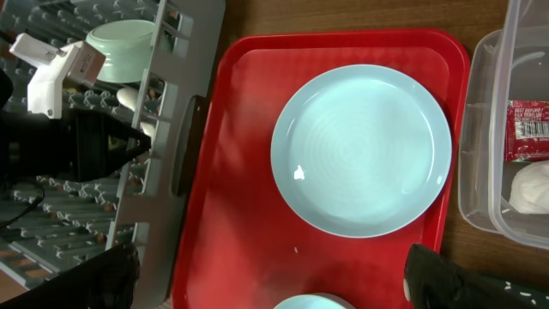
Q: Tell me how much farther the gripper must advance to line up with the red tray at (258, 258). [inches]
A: 7.3 inches forward.
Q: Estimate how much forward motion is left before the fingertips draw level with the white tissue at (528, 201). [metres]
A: 0.112 metres or so.
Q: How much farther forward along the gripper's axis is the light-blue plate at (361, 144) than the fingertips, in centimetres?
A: Something like 21.2 centimetres.
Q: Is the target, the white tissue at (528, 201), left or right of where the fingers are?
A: Right!
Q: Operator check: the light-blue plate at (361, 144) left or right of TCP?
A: Right, that's it.
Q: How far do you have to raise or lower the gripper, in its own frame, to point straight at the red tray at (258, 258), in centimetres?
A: The TCP, moving up or down in gripper coordinates to center on the red tray at (258, 258), needs to go 18.9 centimetres down.
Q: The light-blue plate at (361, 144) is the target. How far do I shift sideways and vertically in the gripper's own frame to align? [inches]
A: The gripper should go 3.8 inches right and 1.9 inches down.
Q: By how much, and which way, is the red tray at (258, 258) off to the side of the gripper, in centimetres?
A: 1.8 centimetres left, roughly.
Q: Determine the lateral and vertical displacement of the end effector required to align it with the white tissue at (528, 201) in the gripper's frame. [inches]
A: To center the white tissue at (528, 201) on the tool axis, the gripper moves 7.9 inches right and 2.1 inches down.
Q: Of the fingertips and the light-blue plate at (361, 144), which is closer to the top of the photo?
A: The light-blue plate at (361, 144) is nearer the top of the photo than the fingertips.
